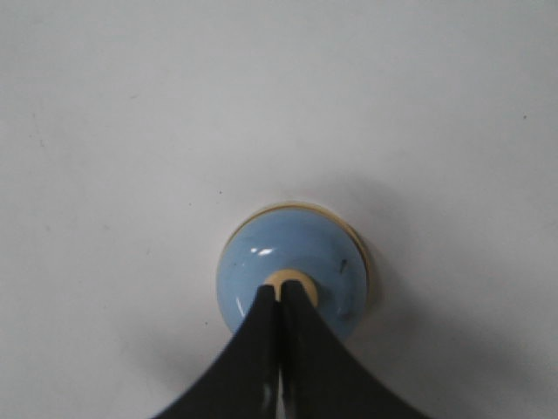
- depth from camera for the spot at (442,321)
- 18.8 centimetres
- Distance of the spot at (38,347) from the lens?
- 19.5 centimetres
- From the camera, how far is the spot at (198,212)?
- 19.3 centimetres
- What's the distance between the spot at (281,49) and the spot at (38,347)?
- 17.2 centimetres
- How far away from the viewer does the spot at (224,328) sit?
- 19.2 centimetres
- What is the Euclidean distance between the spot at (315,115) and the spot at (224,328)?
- 10.3 centimetres
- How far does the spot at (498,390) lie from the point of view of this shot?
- 18.6 centimetres
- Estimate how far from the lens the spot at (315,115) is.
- 19.1 centimetres
